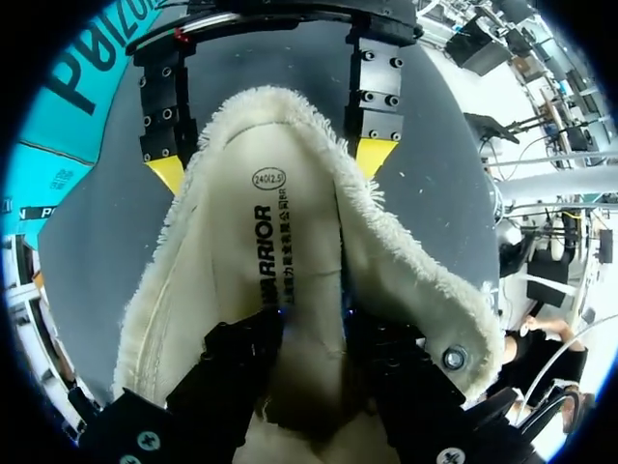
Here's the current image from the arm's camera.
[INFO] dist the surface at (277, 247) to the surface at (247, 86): 11.8 cm
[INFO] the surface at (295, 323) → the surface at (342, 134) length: 11.8 cm
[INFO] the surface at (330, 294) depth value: 10.4 cm
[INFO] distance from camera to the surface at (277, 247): 10.6 cm
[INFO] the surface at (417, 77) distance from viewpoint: 13.1 cm
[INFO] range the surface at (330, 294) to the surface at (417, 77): 20.5 cm
